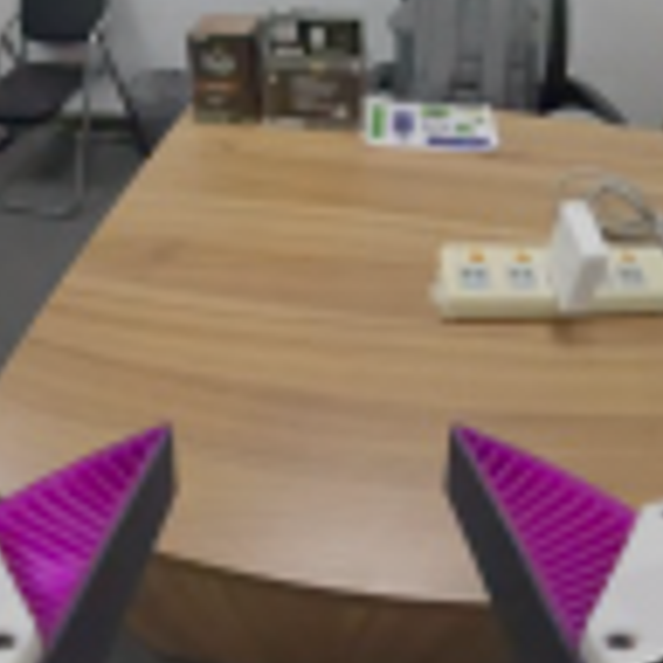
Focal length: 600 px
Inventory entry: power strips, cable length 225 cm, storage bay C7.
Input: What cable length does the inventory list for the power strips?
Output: The inventory lists a cable length of 225 cm.
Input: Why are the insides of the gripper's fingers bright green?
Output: They're purple-magenta, not green.
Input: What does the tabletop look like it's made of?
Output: Wood or wood-look laminate
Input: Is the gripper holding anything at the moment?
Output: No, it's empty.
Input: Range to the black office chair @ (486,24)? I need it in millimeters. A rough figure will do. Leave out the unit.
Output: 1130
